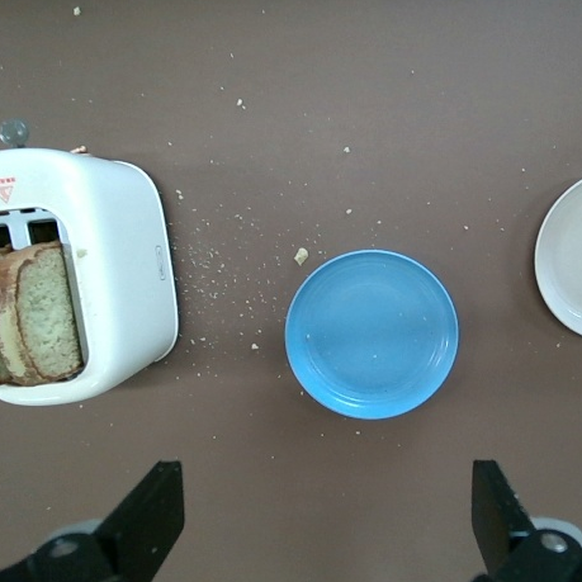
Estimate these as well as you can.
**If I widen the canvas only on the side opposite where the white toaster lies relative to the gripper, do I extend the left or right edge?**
right

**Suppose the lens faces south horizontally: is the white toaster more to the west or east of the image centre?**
east

